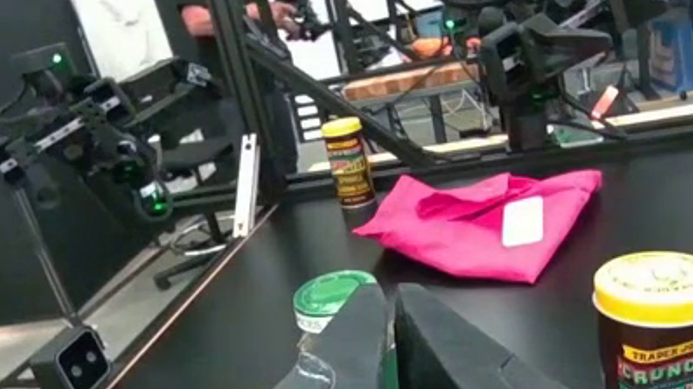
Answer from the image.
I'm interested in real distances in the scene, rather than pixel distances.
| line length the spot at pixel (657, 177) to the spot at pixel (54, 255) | 3.0m. |
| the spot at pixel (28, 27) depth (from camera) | 3.2m. |
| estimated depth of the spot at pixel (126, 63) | 3.7m. |
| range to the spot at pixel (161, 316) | 0.6m. |
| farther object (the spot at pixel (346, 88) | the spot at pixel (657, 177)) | The spot at pixel (346, 88). |
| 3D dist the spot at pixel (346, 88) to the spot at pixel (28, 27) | 2.2m. |
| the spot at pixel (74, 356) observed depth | 0.5m. |
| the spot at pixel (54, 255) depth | 3.0m. |
